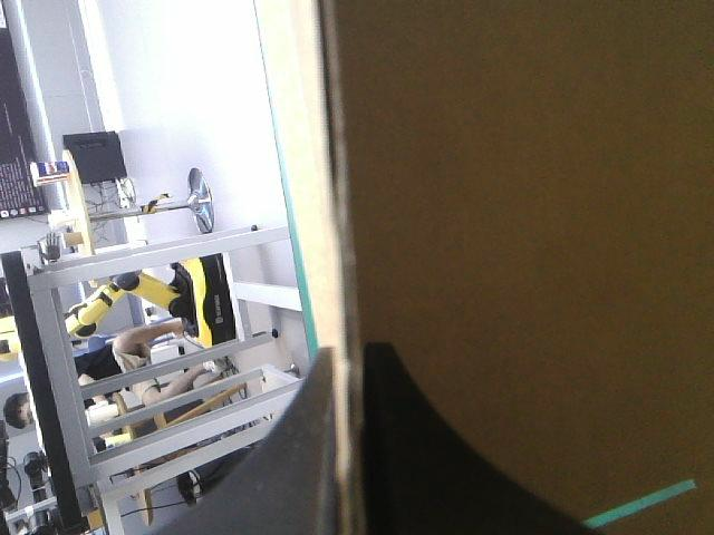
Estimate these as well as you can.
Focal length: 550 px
Is pixel x=366, y=371 in front of pixel x=212, y=495, as seen from the camera? Return a boolean.
false
How far does pixel x=32, y=362 lie from the point of view of this shot? Answer in cm.
about 101.8 cm
Is pixel x=257, y=466 more remote from the camera than pixel x=29, y=97? Return a boolean.
false
What's the camera depth reading for pixel x=454, y=494? Answer in cm.
about 6.5 cm
